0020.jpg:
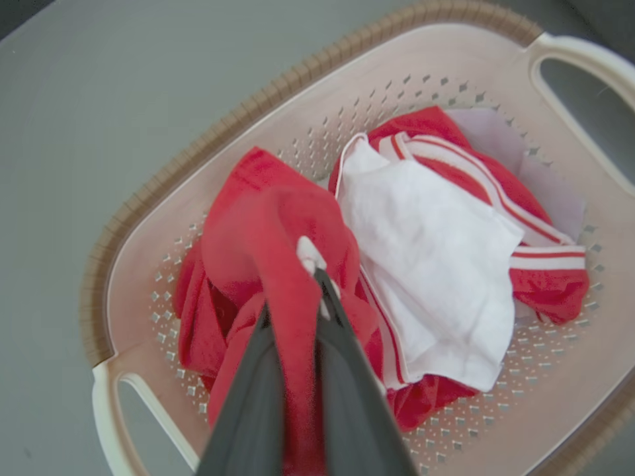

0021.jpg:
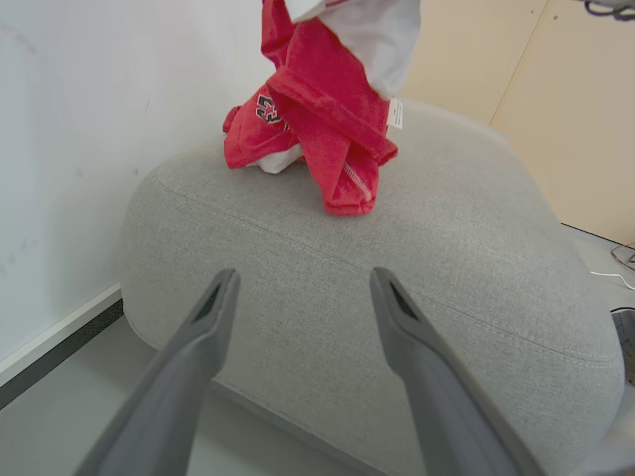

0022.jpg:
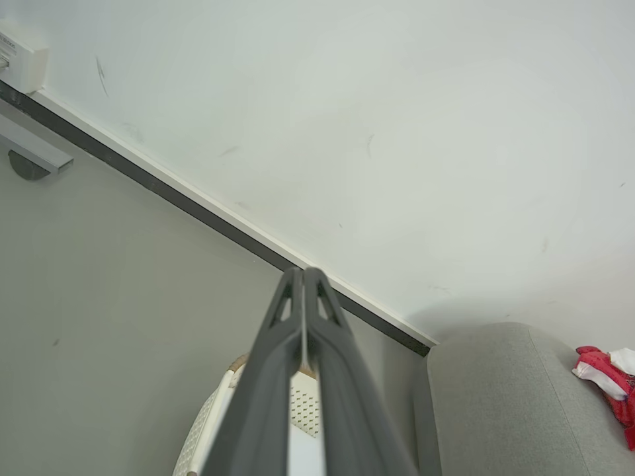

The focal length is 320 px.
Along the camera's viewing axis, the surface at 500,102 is 54.6 cm out.
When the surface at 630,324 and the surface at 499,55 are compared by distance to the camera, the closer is the surface at 499,55.
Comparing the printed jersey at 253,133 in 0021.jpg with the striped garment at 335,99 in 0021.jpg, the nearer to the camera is the striped garment.
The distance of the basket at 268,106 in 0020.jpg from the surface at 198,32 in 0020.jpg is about 22.9 cm.
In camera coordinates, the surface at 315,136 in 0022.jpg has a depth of 60.6 cm.
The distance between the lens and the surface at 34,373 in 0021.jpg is 41.3 cm.
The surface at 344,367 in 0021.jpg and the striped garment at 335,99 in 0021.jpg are 24.1 cm apart.
